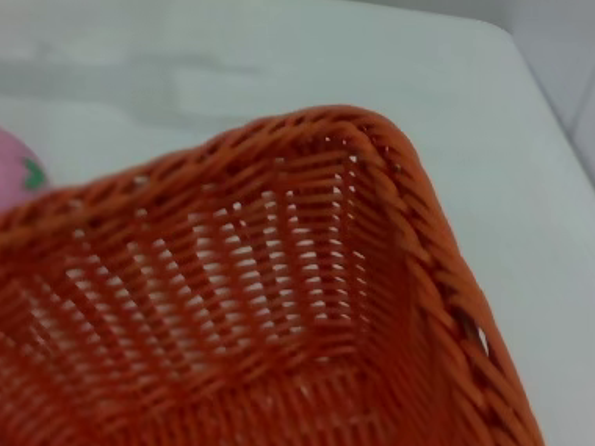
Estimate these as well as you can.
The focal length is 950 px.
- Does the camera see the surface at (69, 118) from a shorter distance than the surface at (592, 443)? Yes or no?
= no
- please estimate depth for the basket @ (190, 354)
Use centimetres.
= 39.1
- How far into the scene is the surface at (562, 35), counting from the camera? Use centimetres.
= 67.5
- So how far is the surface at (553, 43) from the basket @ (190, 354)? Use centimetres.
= 42.1
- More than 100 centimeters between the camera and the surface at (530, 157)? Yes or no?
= no
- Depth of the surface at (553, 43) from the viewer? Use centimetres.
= 68.9
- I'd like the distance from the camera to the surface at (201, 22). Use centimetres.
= 68.5
